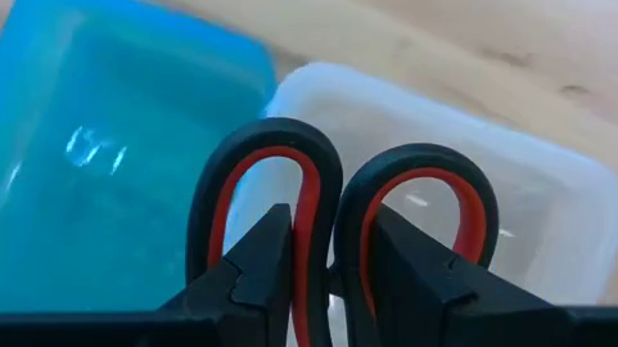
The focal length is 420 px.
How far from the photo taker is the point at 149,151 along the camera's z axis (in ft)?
0.67

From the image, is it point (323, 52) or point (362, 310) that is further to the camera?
point (323, 52)

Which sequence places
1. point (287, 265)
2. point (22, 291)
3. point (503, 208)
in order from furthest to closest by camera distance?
point (22, 291) → point (503, 208) → point (287, 265)

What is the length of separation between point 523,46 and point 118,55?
197mm

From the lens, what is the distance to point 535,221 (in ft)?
0.62

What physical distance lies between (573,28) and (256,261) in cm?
19.1

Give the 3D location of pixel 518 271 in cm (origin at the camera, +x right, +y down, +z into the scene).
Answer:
(9.3, 4.4, 18.9)

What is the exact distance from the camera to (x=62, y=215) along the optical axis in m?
0.21

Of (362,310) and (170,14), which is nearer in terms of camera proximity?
(362,310)

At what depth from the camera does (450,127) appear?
19.6 cm

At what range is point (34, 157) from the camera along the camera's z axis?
0.21 metres

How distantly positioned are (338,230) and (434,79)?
4.78 inches

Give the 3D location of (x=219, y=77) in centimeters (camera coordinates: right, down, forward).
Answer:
(-4.4, -4.7, 20.2)

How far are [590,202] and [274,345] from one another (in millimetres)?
176

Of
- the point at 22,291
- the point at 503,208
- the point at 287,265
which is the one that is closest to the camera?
the point at 287,265

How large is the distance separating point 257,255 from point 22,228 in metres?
0.20

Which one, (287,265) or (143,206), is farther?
(143,206)

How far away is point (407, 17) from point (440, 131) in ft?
0.19

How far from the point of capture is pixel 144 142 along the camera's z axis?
0.675 ft

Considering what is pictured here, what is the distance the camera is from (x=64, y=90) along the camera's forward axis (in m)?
0.21

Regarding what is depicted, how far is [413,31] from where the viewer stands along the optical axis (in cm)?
19.8

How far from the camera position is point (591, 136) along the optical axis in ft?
0.61

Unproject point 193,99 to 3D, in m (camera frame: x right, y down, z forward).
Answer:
(-0.057, -0.036, 0.203)
